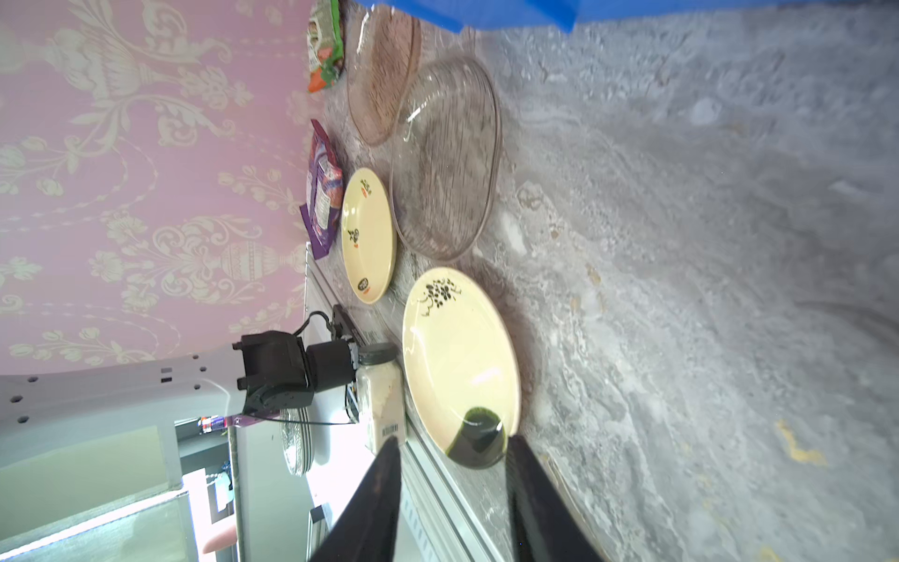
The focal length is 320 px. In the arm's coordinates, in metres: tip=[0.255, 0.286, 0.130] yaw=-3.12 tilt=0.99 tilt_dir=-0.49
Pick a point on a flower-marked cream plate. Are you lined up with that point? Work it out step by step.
Flower-marked cream plate: at (460, 361)
Going straight down, the gripper lands at: (626, 370)
Offset right in the picture ≈ -0.138 m
Offset up in the picture ≈ -0.029 m (measured parallel to the ground, though from here the point appears above the landing spot)
Picture right, in the arm's axes = (cos(yaw), sin(yaw)) = (cos(-3.12), sin(-3.12)) = (-1.000, -0.022)
Picture up, in the arm's axes = (-sin(yaw), cos(yaw)) = (0.022, -1.000)
Move = offset right × picture right + offset up × picture up = -0.138 × (-1.000, -0.022) + (-0.029) × (0.022, -1.000) = (0.137, 0.032) m
New position = tip + move = (0.255, 0.286) + (0.137, 0.032) = (0.392, 0.318) m
Distance to move = √(0.137² + 0.032²) = 0.141 m
Lined up (within 0.02 m)? 0.141 ≥ 0.02, so no
